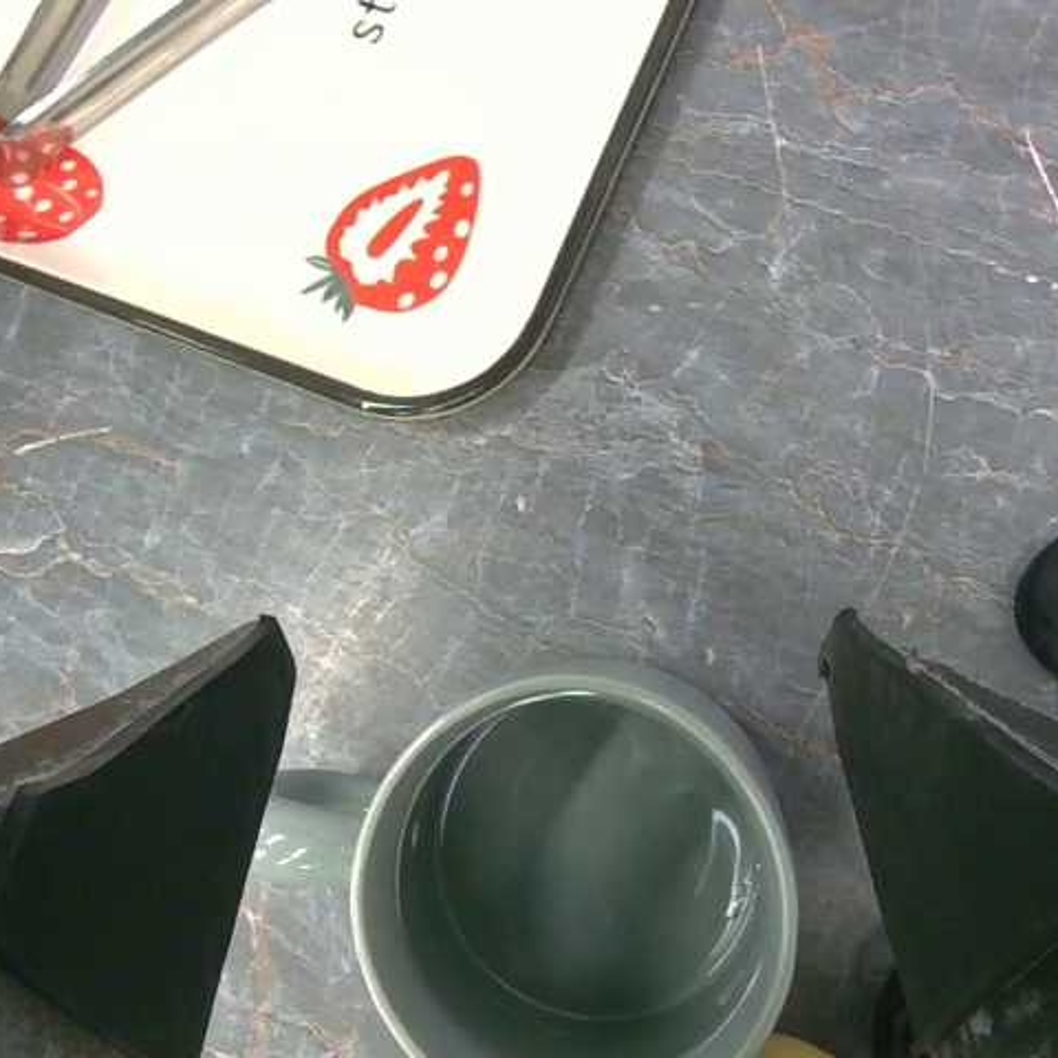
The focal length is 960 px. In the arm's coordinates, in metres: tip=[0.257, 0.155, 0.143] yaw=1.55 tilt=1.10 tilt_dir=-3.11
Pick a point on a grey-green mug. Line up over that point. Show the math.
Grey-green mug: at (585, 865)
Where the gripper would land: (582, 662)
Error right in the image ≈ -0.006 m
Error up in the image ≈ -0.050 m
Image right, in the arm's axes = (cos(yaw), sin(yaw)) = (cos(1.55), sin(1.55)) = (0.021, 1.000)
Image up, in the arm's axes = (-sin(yaw), cos(yaw)) = (-1.000, 0.021)
Move = error right · image right + error up · image up = -0.006 · (0.021, 1.000) + (-0.050) · (-1.000, 0.021) = (0.050, -0.007) m
New position = tip + move = (0.257, 0.155) + (0.050, -0.007) = (0.307, 0.148) m
Distance to move = √(0.050² + (-0.007)²) = 0.050 m
Lined up to begin with (within 0.02 m)? 0.050 ≥ 0.02, so no
